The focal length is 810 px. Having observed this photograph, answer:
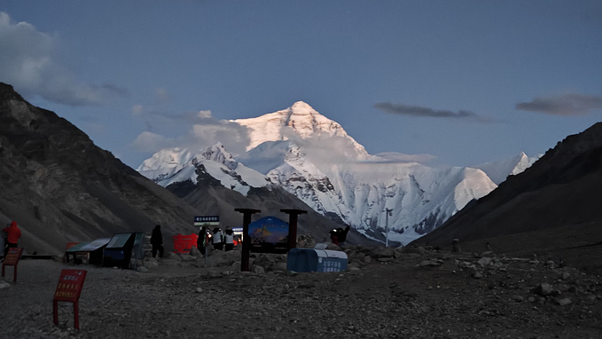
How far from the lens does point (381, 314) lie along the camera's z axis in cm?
1577

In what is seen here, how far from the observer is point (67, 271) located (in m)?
13.2

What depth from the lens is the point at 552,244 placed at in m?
46.6

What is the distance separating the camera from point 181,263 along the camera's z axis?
105 ft

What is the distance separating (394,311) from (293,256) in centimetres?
691

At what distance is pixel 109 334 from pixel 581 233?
4200cm

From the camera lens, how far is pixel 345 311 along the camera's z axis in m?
16.1

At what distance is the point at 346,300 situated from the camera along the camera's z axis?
688 inches

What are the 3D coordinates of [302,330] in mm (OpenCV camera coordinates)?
(31, 2823, 14234)

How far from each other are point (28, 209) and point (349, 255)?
49382mm

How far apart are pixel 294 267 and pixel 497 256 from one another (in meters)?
6.62

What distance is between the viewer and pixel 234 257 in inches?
1328

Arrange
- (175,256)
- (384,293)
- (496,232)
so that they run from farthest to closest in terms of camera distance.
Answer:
(496,232), (175,256), (384,293)

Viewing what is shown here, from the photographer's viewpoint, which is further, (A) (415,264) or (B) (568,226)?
(B) (568,226)

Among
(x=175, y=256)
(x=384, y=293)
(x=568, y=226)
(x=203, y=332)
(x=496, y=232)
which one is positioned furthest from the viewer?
(x=496, y=232)

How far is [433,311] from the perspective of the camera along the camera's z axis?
1595 centimetres

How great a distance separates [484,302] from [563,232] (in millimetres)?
38710

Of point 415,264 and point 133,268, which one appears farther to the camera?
point 133,268

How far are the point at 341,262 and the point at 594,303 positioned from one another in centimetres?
843

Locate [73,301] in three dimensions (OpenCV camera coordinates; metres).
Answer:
(-3.62, 2.09, 12.91)

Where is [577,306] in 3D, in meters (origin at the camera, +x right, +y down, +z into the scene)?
(5.29, 2.62, 15.51)

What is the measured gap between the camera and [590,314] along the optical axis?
14984 mm

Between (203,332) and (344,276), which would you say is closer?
(203,332)
